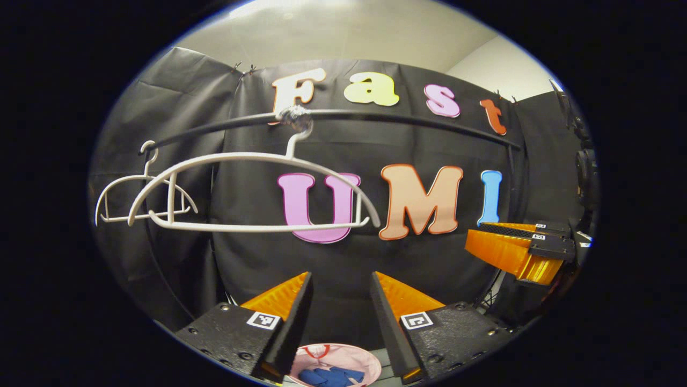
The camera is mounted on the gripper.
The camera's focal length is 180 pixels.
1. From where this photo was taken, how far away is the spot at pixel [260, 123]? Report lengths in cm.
About 20.5 cm from the camera.
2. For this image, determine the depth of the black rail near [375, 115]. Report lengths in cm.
Around 21.4 cm.
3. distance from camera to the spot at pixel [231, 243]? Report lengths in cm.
Depth: 63.4 cm.
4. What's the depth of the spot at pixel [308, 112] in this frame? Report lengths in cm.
The spot at pixel [308, 112] sits about 20.4 cm away.
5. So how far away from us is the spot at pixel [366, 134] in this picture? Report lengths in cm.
It's 57.5 cm away.
